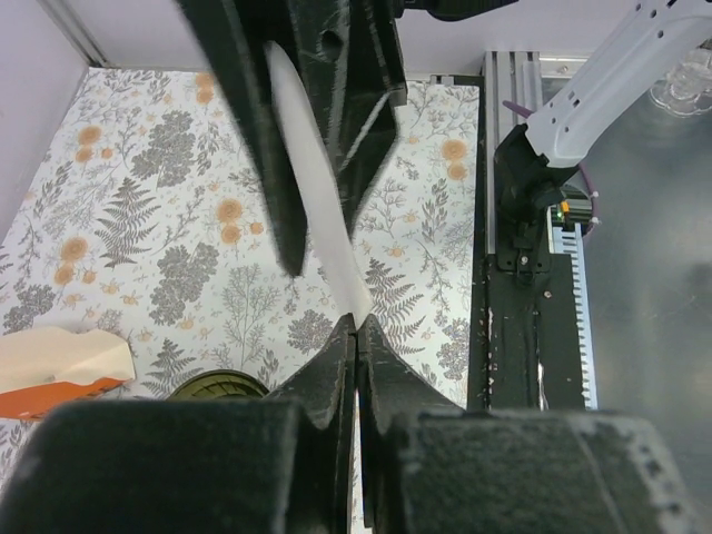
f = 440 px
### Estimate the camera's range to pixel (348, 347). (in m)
0.113 meters

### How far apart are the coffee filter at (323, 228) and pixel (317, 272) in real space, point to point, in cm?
46.6 centimeters

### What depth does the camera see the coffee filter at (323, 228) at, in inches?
5.8 inches

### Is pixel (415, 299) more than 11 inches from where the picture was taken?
yes

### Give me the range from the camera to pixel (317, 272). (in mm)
610 millimeters

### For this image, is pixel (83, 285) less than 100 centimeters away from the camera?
yes

